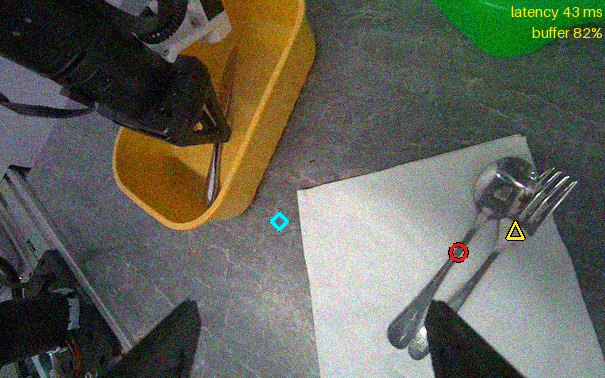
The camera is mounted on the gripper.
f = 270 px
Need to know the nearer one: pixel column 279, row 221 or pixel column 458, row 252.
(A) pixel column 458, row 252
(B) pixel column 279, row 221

(A)

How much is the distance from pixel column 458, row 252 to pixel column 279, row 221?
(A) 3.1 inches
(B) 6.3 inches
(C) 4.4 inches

(B)

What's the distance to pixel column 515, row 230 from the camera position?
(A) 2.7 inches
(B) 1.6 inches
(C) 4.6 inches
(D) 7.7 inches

(D)

